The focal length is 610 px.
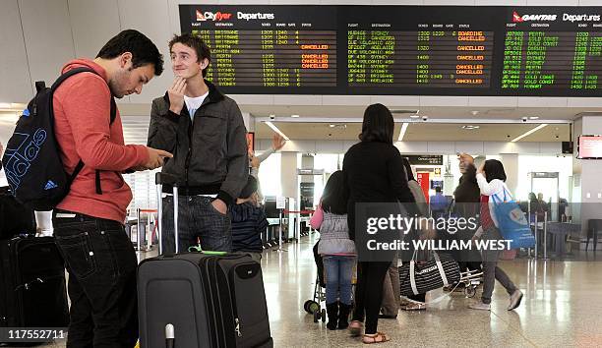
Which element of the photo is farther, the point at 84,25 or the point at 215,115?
the point at 84,25

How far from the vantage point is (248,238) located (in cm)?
356

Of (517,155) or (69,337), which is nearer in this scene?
(69,337)

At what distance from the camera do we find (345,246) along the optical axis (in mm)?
4449

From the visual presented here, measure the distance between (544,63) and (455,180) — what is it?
1571 centimetres

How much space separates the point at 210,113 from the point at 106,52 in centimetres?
66

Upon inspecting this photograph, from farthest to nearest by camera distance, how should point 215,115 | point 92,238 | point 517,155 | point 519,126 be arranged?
point 517,155 > point 519,126 > point 215,115 > point 92,238

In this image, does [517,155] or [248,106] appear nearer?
[248,106]

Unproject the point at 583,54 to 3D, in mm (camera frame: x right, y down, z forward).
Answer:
(3994, -1688, 8570)

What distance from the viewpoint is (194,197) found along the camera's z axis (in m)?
2.64

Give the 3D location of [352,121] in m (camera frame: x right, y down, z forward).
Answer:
(1.02, -1.04, 12.02)

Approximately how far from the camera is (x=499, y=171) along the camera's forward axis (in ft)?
19.2

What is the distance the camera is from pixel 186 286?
2.10 meters

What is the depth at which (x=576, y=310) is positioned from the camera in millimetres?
5570

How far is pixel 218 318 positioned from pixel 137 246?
9.21 meters

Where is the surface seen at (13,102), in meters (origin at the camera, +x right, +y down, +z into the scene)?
(-4.30, -1.07, 9.07)

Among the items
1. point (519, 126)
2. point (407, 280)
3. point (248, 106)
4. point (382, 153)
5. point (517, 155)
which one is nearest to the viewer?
point (382, 153)

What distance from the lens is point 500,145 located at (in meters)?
20.2

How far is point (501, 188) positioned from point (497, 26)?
363 cm

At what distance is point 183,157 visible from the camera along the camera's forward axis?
267cm

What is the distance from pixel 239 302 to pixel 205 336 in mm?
192

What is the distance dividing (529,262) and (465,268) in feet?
12.6

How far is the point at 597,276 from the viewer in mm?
8438
